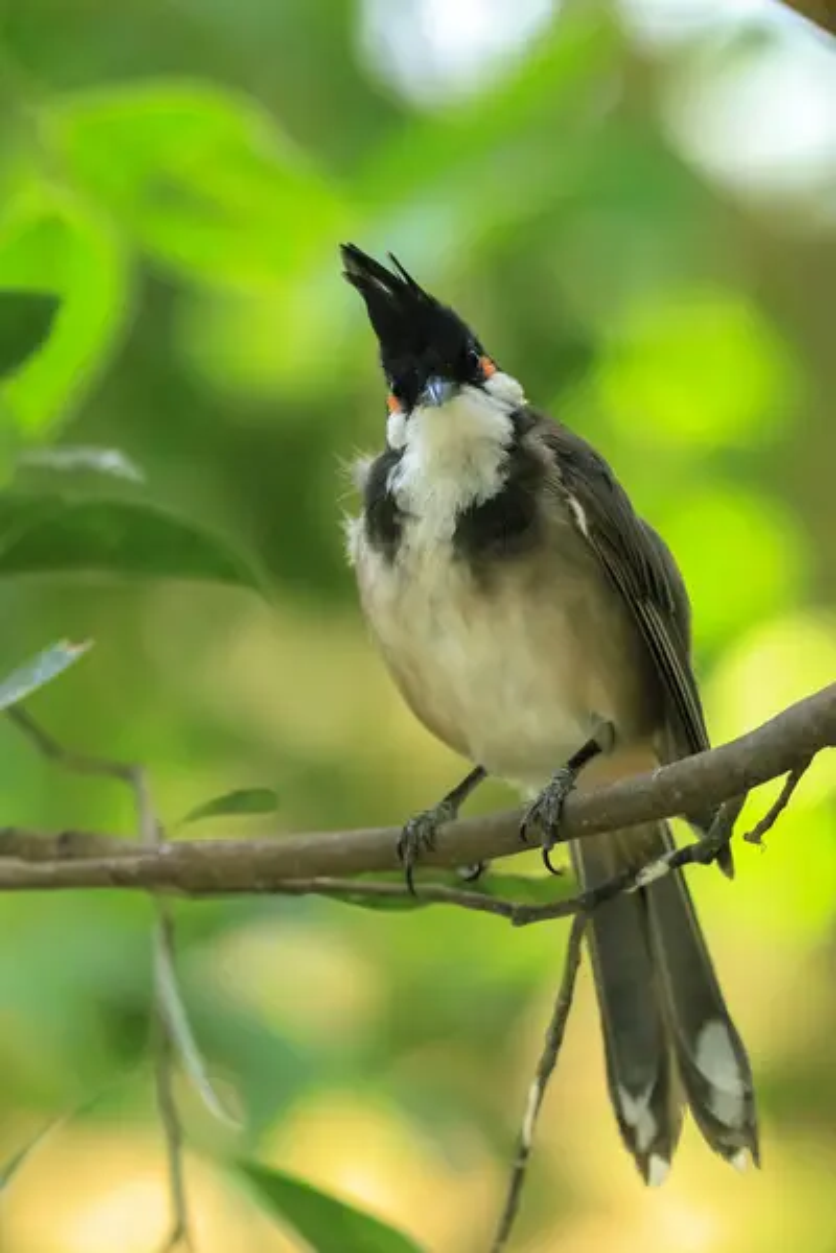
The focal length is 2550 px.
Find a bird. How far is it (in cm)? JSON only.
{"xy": [550, 679], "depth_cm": 48.9}
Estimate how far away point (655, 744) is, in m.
0.503
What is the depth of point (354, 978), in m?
0.596
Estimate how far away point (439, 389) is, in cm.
49.2
